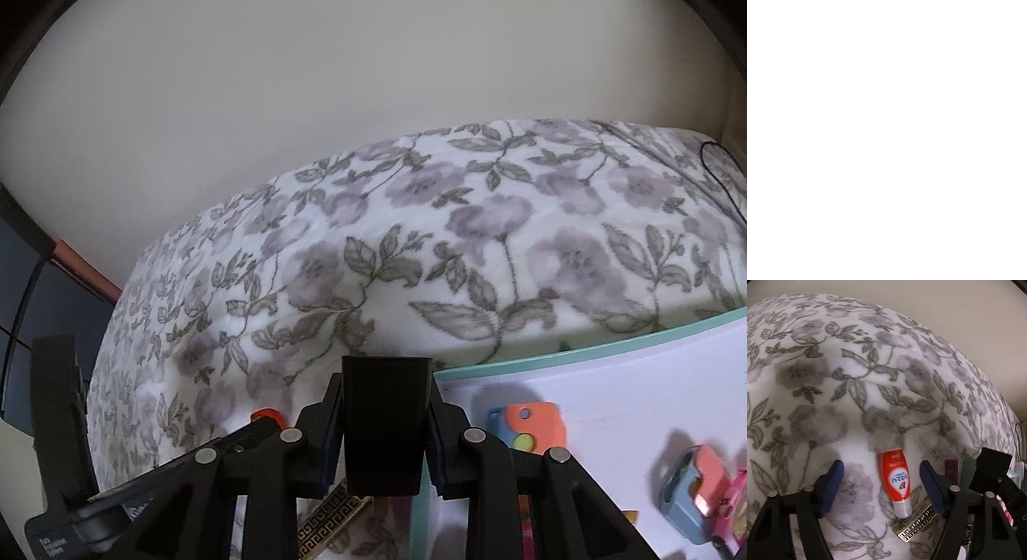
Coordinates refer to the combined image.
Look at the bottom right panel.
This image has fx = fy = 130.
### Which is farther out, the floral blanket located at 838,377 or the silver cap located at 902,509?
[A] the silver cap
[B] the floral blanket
[B]

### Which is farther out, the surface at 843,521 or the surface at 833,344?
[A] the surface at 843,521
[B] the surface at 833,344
[B]

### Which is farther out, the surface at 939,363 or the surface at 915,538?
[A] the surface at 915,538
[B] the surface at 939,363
[B]

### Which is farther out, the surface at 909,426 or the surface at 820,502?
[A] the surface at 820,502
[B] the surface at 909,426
[B]

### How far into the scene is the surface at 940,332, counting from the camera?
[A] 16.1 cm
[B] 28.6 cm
[B]

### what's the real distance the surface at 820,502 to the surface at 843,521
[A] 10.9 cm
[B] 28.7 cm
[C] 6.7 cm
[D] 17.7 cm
[C]

